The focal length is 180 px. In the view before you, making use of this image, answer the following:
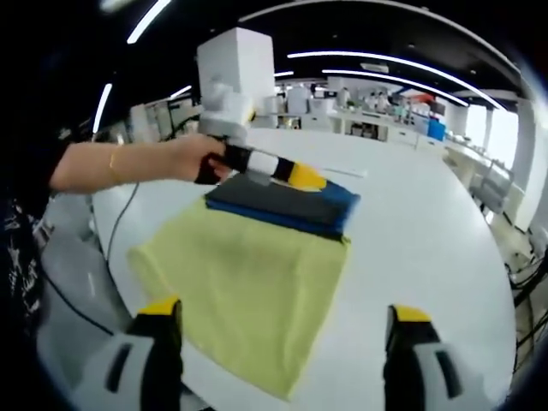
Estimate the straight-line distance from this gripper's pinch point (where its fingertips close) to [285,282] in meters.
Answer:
0.092

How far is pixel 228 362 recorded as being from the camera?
143mm

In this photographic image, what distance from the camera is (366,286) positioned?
0.653 feet

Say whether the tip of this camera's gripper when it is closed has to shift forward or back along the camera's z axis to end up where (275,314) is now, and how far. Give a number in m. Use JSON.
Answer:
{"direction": "forward", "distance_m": 0.057}

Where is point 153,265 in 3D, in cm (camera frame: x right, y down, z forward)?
(-22.5, 8.2, 25.1)

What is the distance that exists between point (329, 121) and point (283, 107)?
0.801m

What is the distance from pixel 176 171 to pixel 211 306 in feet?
0.592

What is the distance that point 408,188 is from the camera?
16.13 inches

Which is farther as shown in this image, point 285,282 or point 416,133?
point 416,133

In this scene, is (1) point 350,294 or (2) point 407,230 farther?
(2) point 407,230

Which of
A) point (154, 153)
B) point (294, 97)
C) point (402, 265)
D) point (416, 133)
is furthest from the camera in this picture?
point (294, 97)

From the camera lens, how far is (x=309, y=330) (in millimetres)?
165

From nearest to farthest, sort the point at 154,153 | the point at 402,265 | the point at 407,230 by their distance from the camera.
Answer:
the point at 154,153, the point at 402,265, the point at 407,230

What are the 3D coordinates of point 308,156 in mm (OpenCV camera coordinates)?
(97, -226, 612)

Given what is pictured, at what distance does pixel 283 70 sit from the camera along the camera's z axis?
4.505m

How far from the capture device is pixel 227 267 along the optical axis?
0.242m

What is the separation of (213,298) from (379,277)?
0.220 m

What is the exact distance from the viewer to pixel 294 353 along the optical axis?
0.148 metres

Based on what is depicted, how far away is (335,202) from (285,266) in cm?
18.6

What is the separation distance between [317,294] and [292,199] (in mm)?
219

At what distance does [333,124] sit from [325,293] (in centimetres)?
263.0

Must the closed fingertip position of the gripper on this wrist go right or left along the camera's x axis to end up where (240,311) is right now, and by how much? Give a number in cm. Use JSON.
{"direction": "left", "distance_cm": 6.0}

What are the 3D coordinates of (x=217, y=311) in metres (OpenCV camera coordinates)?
(-0.078, 0.113, 0.191)

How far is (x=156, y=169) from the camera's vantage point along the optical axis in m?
0.193

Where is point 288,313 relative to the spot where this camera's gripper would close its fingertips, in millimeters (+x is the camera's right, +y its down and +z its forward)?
(-4, 51, 56)

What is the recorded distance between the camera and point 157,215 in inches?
14.78

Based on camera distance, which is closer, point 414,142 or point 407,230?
point 407,230
